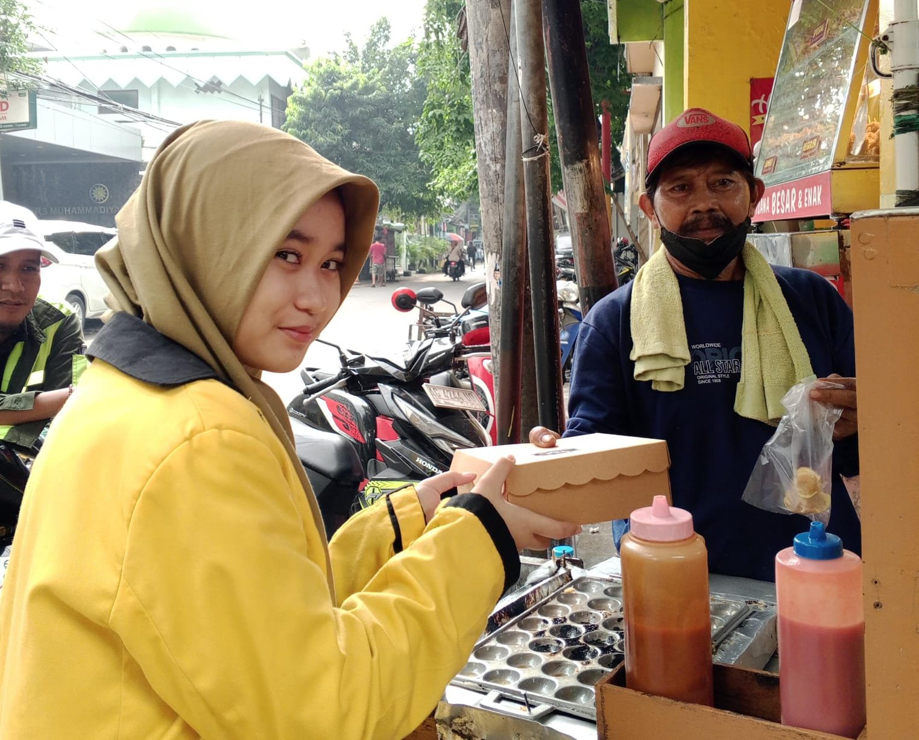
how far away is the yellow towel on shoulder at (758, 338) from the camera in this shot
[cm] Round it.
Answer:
207 centimeters
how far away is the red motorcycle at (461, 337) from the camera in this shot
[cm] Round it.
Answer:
479 centimeters
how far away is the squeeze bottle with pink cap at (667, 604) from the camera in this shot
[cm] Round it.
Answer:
142 centimeters
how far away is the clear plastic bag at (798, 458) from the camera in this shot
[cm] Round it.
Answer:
171 centimeters
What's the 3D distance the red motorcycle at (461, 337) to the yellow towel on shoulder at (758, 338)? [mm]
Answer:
2761 millimeters
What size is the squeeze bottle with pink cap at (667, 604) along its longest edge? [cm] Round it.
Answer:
23 centimeters
